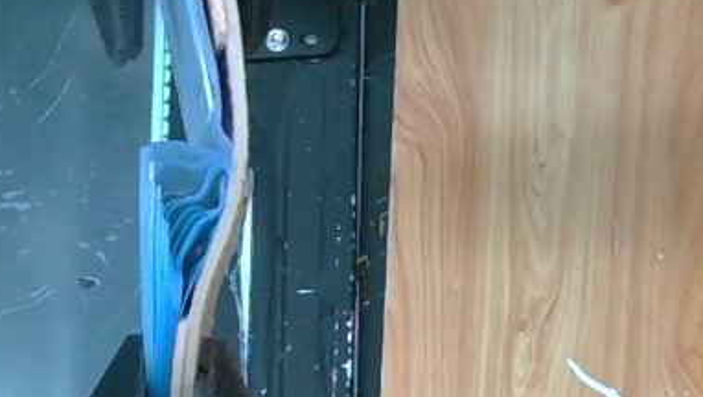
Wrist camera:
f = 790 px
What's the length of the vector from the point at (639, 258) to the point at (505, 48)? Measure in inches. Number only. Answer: 5.2
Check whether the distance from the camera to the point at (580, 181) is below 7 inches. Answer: no
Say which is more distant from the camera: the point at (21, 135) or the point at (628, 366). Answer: point at (21, 135)
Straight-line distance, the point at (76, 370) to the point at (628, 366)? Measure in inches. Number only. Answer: 12.6
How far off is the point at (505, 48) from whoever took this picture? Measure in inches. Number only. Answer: 18.2
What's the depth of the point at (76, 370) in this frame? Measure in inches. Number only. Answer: 18.9
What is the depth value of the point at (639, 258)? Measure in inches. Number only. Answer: 17.2
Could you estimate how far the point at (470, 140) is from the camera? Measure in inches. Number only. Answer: 18.1
